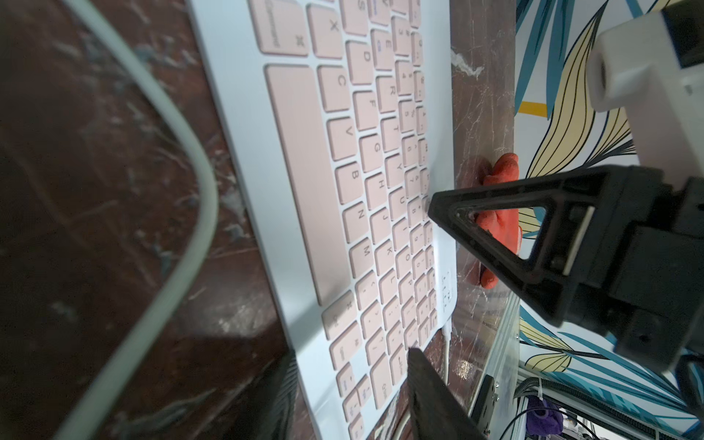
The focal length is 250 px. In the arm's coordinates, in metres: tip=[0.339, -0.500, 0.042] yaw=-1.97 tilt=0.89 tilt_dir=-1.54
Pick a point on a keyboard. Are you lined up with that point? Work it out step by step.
Keyboard: pixel (328, 77)
Spot straight below the gripper: (322, 340)
Error right in the image ~ 0.004 m
Error up in the image ~ 0.101 m
Image right, in the arm's axes = (cos(yaw), sin(yaw)) = (cos(-1.97), sin(-1.97)) = (-0.389, -0.921)
Image up, in the arm's axes = (-sin(yaw), cos(yaw)) = (0.921, -0.389)
Move = error right * image right + error up * image up = 0.004 * (-0.389, -0.921) + 0.101 * (0.921, -0.389) = (0.091, -0.043) m
Target = tip + move = (0.339, -0.500) + (0.091, -0.043) = (0.430, -0.543) m
Distance to move = sqrt(0.091**2 + (-0.043)**2) = 0.101 m
Lined up (within 0.02 m)? 0.101 >= 0.02, so no
